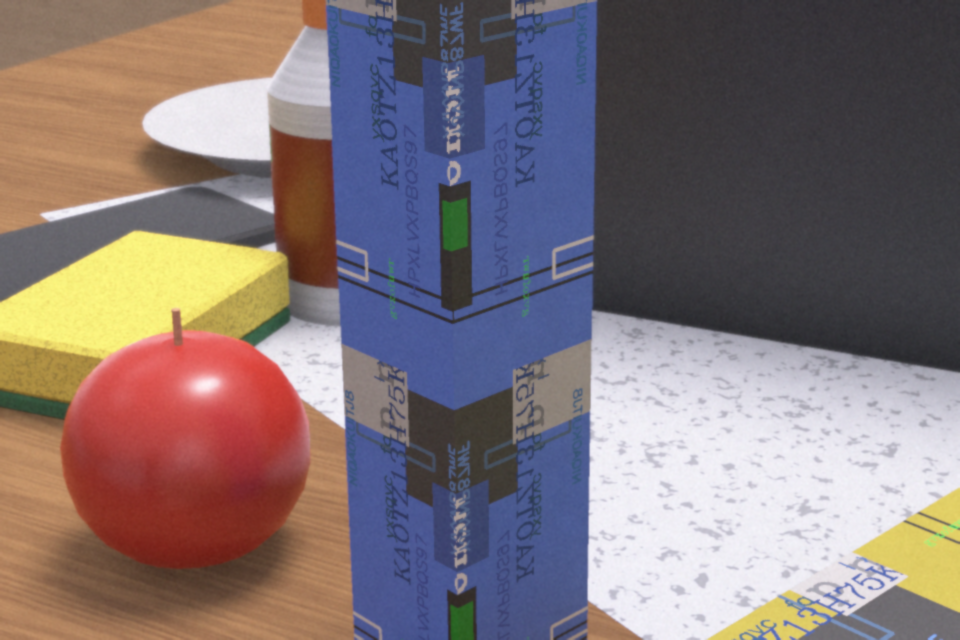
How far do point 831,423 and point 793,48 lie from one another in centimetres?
12.8

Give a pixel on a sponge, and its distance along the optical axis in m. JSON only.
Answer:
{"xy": [131, 309], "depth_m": 0.586}

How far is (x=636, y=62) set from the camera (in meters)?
0.612

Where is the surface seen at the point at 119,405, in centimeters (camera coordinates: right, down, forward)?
(-9.4, 2.2, 45.2)

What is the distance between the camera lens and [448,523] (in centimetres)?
39.0

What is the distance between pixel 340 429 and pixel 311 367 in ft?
0.170

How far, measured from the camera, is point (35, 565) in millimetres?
483

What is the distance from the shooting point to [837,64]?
0.579 meters

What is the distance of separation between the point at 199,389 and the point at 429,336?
99mm

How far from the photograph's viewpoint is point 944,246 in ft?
1.918

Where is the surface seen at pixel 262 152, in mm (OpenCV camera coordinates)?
(-106, -81, 839)

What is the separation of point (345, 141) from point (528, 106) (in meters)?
0.042

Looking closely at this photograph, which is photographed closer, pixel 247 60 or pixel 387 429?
pixel 387 429

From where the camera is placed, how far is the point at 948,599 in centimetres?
38.7

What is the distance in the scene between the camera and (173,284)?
60.8 centimetres

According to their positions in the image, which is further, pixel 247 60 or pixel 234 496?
pixel 247 60

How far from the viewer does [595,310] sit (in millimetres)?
654

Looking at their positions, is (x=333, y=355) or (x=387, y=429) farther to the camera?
(x=333, y=355)
